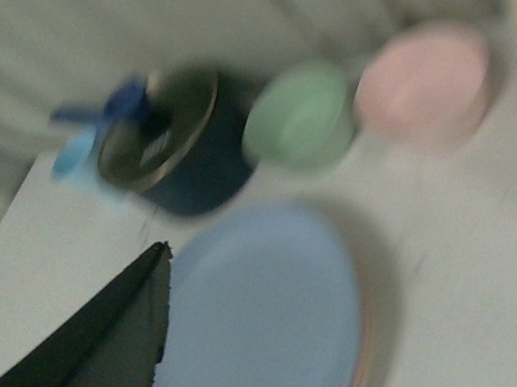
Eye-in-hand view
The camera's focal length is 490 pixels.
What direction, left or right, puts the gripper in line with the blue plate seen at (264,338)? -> left
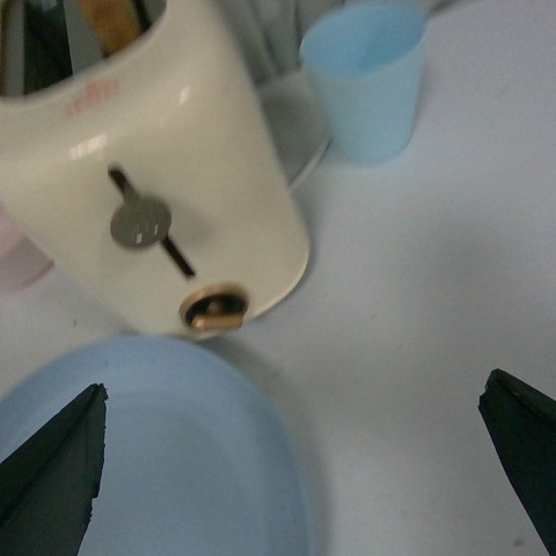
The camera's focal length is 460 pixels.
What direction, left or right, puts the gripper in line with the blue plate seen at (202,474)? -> left
